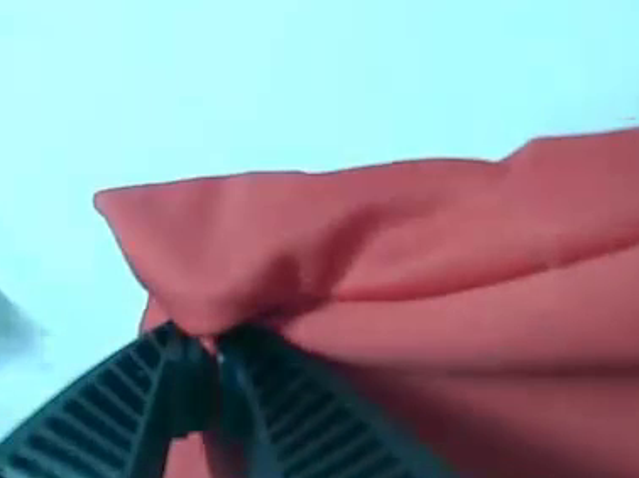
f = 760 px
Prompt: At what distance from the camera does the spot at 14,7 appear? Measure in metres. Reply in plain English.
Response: 0.397 meters from the camera.

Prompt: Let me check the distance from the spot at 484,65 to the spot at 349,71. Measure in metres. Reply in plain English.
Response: 0.071 meters or so.

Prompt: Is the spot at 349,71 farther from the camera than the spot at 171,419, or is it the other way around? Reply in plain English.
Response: It's the spot at 349,71.

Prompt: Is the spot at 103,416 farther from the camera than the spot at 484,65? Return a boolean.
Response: False

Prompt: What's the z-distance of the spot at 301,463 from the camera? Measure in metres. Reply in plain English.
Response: Approximately 0.096 meters.

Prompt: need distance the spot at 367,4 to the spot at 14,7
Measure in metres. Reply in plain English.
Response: I'd say 0.190 meters.

